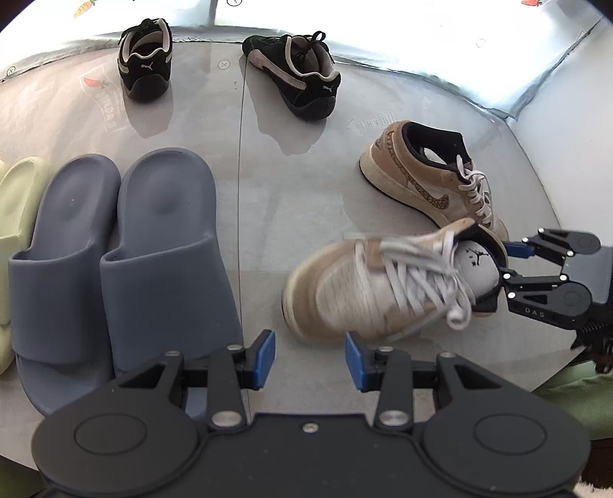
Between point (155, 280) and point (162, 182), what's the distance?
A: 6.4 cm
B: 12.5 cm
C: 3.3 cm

B

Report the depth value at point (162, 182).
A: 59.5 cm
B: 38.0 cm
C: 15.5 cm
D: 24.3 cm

D

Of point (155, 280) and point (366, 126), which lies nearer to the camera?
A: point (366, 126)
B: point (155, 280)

B

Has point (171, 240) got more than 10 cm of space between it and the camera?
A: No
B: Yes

B

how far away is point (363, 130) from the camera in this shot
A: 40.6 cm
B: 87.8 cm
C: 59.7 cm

A

